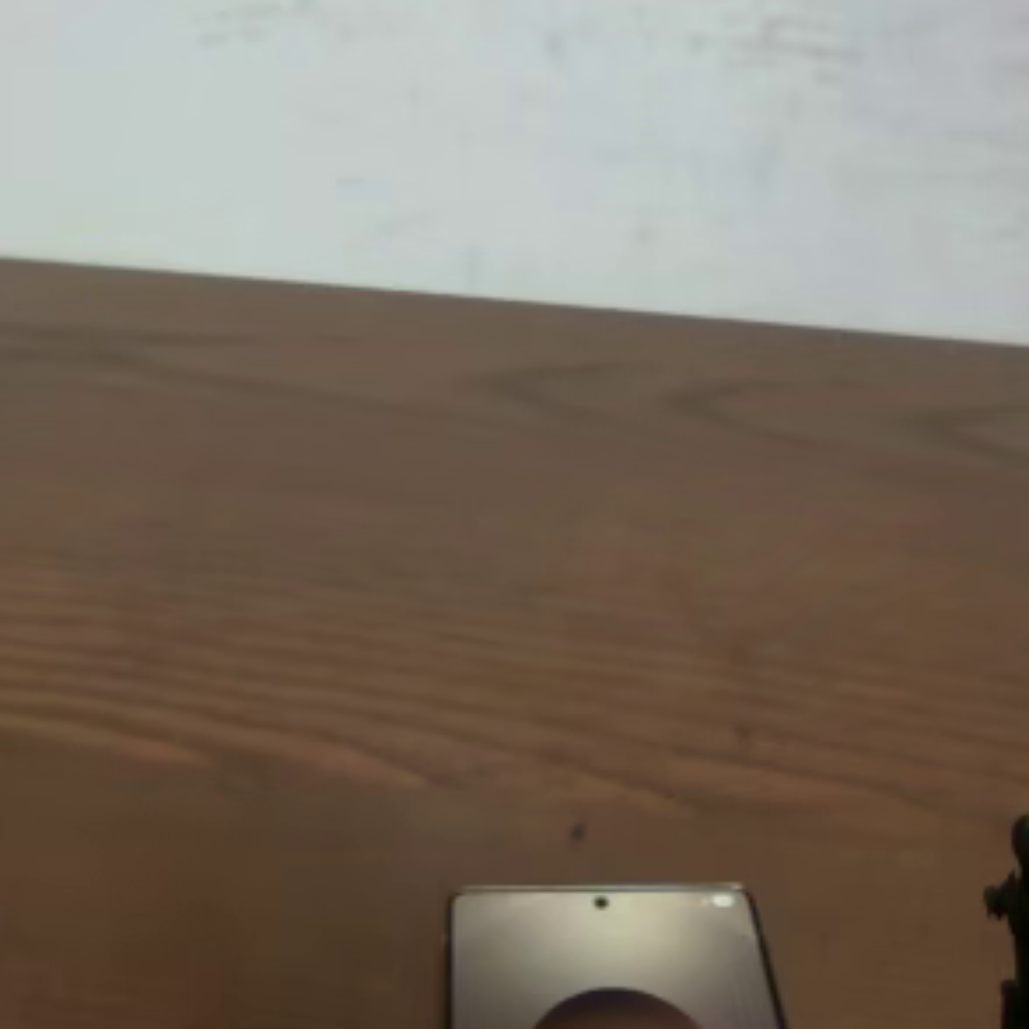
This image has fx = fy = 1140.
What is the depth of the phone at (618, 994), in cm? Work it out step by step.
Real size ≈ 7.5 cm
Opposite edges: (449, 994), (775, 994)
Size in the image = 775 − 449 = 326 px
Depth = focal length × real size / size in the image = 1140 × 7.5 / 326 = 26.2 cm
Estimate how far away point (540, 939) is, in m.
0.269
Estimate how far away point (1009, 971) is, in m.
0.279
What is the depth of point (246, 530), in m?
0.415
